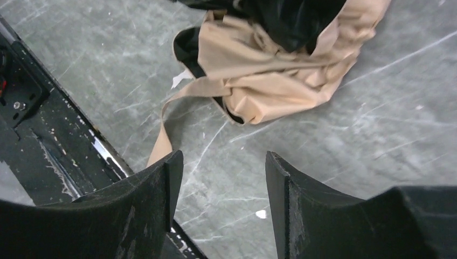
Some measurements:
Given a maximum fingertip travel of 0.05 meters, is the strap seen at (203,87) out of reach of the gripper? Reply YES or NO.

YES

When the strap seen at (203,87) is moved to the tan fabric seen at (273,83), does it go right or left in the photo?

right

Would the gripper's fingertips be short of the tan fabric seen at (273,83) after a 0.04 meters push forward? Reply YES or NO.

YES

